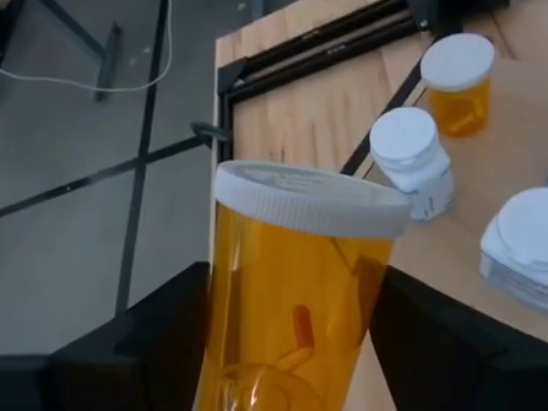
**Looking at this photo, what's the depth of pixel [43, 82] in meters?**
The depth is 3.15 m.

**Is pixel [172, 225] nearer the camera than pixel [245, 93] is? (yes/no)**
No

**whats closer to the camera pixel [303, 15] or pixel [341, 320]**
That's pixel [341, 320].

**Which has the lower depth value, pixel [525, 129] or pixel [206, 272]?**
Pixel [206, 272] is closer to the camera.

